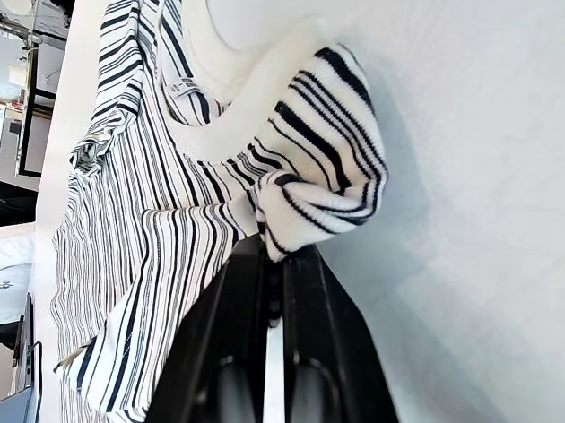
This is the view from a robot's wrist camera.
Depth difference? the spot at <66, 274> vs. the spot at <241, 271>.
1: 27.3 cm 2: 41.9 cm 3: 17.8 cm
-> 1
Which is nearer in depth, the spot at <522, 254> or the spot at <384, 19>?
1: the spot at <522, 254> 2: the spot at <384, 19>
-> 1
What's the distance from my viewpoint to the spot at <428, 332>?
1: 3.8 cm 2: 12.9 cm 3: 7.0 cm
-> 3
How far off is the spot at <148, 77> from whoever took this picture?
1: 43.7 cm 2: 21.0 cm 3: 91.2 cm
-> 2
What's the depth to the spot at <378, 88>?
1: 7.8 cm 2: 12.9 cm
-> 1
